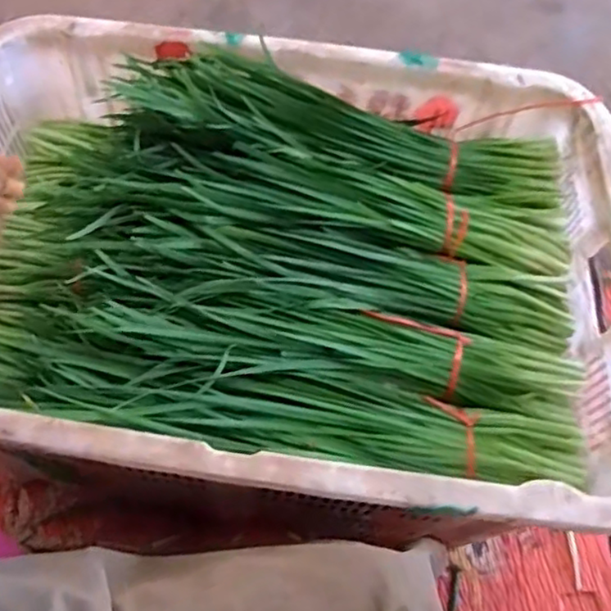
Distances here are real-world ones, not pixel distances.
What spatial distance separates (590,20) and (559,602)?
3.655 feet

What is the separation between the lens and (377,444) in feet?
1.876

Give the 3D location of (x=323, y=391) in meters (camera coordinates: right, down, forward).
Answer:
(0.013, 0.076, 0.589)

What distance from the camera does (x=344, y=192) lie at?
26.96 inches

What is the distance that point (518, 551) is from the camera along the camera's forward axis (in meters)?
0.826

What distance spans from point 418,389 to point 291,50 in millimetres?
390

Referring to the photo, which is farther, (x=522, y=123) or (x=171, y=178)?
(x=522, y=123)

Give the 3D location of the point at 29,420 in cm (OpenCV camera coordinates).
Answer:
(-21.0, 8.6, 47.5)

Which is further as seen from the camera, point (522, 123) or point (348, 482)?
point (522, 123)

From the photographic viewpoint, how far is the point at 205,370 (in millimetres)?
570

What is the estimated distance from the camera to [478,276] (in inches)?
26.51

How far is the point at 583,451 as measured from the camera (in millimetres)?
601

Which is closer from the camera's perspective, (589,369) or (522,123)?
(589,369)

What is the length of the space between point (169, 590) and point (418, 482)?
0.625 ft

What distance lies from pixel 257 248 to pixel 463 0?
988 millimetres

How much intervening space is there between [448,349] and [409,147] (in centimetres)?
23.6

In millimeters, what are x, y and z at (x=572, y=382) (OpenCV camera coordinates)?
(244, 70, 631)

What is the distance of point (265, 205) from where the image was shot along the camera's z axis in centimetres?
65.6

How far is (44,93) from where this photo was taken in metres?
0.742

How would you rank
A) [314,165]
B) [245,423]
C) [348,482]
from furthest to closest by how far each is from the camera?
[314,165] > [245,423] > [348,482]

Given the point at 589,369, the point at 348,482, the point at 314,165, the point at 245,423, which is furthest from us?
the point at 314,165

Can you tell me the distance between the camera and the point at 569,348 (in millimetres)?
662

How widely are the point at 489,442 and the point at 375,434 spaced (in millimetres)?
103
